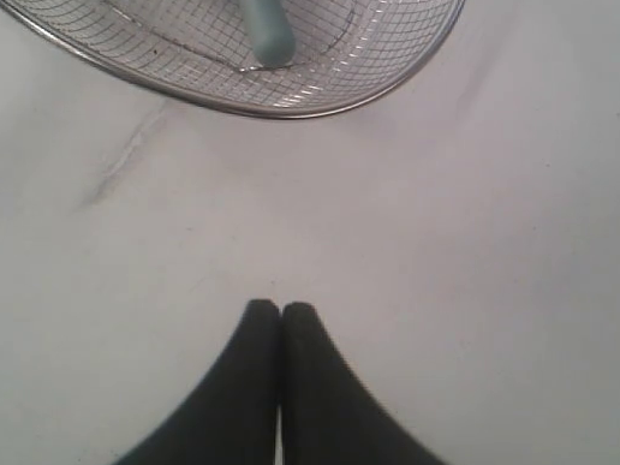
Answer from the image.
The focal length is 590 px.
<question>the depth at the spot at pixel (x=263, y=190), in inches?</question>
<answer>Estimated at 13.1 inches.</answer>
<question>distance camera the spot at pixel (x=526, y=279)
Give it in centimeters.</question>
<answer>Around 34.4 centimeters.</answer>
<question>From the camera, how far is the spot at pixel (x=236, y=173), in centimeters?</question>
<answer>Around 33.1 centimeters.</answer>
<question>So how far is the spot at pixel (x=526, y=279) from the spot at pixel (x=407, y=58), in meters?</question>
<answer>It comes to 0.145 meters.</answer>
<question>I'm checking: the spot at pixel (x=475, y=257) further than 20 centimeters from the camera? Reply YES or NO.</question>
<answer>YES</answer>
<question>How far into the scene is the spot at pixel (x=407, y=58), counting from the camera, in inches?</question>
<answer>Estimated at 11.3 inches.</answer>
